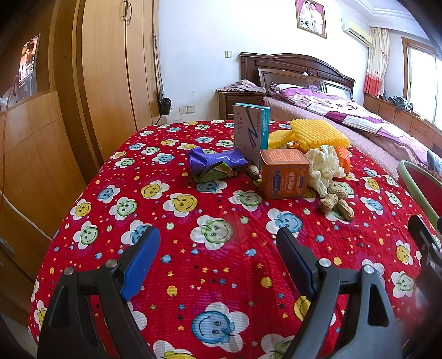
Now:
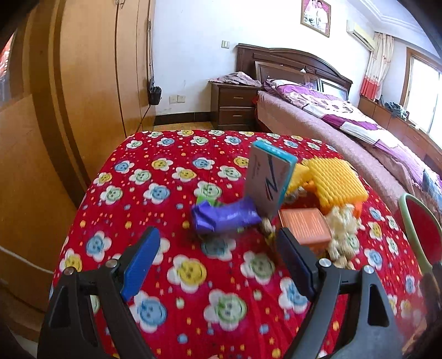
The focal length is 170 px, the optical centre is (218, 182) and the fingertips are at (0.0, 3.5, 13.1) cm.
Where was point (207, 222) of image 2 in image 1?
[199, 160]
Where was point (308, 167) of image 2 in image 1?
[291, 128]
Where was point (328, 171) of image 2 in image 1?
[308, 126]
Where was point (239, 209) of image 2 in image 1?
[228, 154]
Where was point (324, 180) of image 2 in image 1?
[303, 131]
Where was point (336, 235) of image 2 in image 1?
[318, 169]
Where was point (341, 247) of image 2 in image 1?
[329, 185]
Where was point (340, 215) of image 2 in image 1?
[318, 150]
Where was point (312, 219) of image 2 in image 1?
[290, 153]
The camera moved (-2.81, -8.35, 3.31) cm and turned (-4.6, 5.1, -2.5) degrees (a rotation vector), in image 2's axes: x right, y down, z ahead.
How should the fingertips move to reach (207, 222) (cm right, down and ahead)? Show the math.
Same point in image 1: (199, 160)
Lens distortion: small
Without the rotation = (199, 160) rotated by (4.6, -5.1, 2.5) degrees = (184, 144)
Parallax in y = 144 - 222 = -78 px
Pixels from centre = 144 - 182 = -38 px
Depth = (focal length * move down - pixels from centre * move ahead) / parallax = (170 * (-8.35) - (-38) * 3.31) / (-78) = (-1419.5 - (-125.78)) / (-78) = -1293.72 / (-78) = 16.6 cm
Right of the camera = (x - centre x) * depth / focal length = (207 - 218) * 16.6 / 170 = -1.1 cm
Down from the camera = (y - centre y) * depth / focal length = (222 - 182) * 16.6 / 170 = 3.9 cm
From the fingertips = (right, down, depth) - fingertips = (-1.1, 3.9, 16.6) - (0.0, 3.5, 13.1) = (-1.1, 0.4, 3.5) cm
If I closed now, would that point be between the fingertips? no
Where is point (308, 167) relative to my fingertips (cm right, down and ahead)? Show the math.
Same point in image 1: (291, 128)
Lens distortion: too large to triangulate
Estimated depth ~ 22.6 cm
Right of the camera ~ 13.3 cm
Down from the camera ~ -2.2 cm
From the fingertips = (right, down, depth) - fingertips = (13.3, -2.2, 22.6) - (0.0, 3.5, 13.1) = (13.3, -5.7, 9.5) cm
If I closed now, would that point be between the fingertips? no
